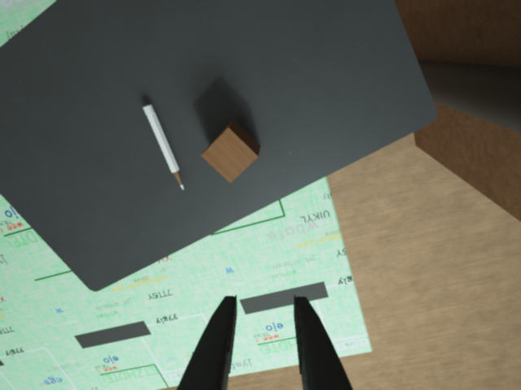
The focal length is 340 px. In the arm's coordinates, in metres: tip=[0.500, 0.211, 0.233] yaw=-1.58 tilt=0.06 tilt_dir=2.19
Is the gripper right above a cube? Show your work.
Cube: at (232, 151)
Where the gripper would land: (275, 157)
Offset right in the image ≈ -0.043 m
Offset up in the image ≈ 0.018 m
Image right, in the arm's axes = (cos(yaw), sin(yaw)) = (cos(-1.58), sin(-1.58)) = (-0.009, -1.000)
Image up, in the arm's axes = (-sin(yaw), cos(yaw)) = (1.000, -0.009)
Move = offset right × image right + offset up × image up = -0.043 × (-0.009, -1.000) + 0.018 × (1.000, -0.009) = (0.018, 0.043) m
Target = tip + move = (0.500, 0.211) + (0.018, 0.043) = (0.518, 0.254) m
Length of the move = √(0.018² + 0.043²) = 0.047 m
Lined up (within 0.02 m)? 0.047 ≥ 0.02, so no
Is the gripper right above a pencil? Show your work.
Pencil: at (163, 142)
Where the gripper would land: (275, 157)
Offset right in the image ≈ -0.126 m
Offset up in the image ≈ 0.018 m
Image right, in the arm's axes = (cos(yaw), sin(yaw)) = (cos(-1.58), sin(-1.58)) = (-0.009, -1.000)
Image up, in the arm's axes = (-sin(yaw), cos(yaw)) = (1.000, -0.009)
Move = offset right × image right + offset up × image up = -0.126 × (-0.009, -1.000) + 0.018 × (1.000, -0.009) = (0.019, 0.126) m
Target = tip + move = (0.500, 0.211) + (0.019, 0.126) = (0.519, 0.337) m
Length of the move = √(0.019² + 0.126²) = 0.127 m
Lined up (within 0.02 m)? 0.127 ≥ 0.02, so no
